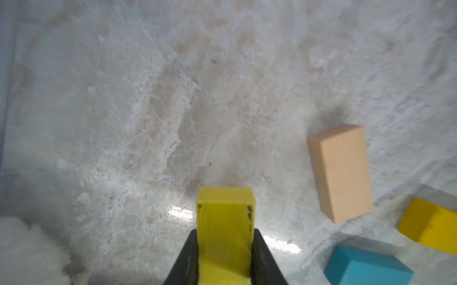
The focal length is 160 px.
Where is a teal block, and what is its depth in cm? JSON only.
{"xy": [356, 267], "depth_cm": 11.9}
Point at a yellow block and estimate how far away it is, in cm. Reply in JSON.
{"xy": [226, 206], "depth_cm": 7.5}
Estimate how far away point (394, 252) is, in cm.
13.7
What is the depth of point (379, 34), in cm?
10.2
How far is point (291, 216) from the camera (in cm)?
12.3
